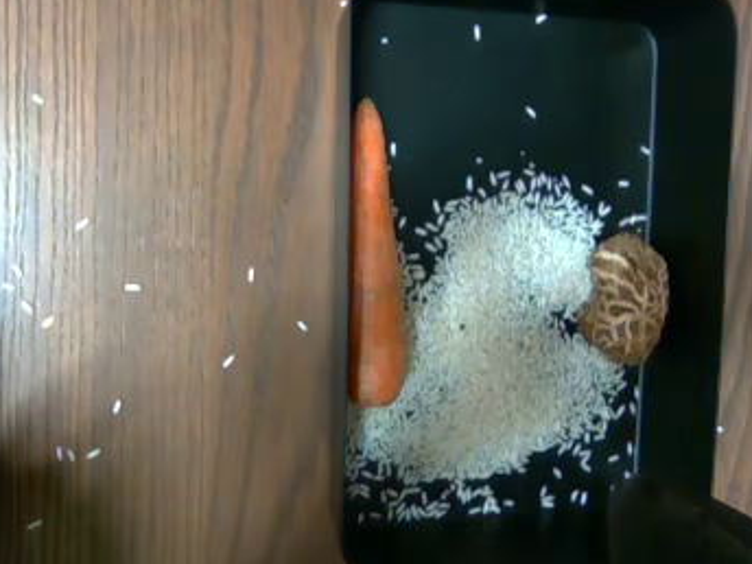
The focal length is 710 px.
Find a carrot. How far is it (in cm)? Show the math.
Location: (377, 289)
Endpoints: (377, 405), (380, 121)
Apparent size = sqrt((380 - 377)^2 + (405 - 121)^2) = 284 px
Actual size ≈ 12.5 cm
Depth = focal length * actual size / apparent size = 710 * 12.5 / 284 = 31.2 cm
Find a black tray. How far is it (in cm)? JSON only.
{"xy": [619, 66], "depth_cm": 35.0}
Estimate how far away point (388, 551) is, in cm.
34.3
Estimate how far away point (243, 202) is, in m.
0.32
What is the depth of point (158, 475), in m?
0.32
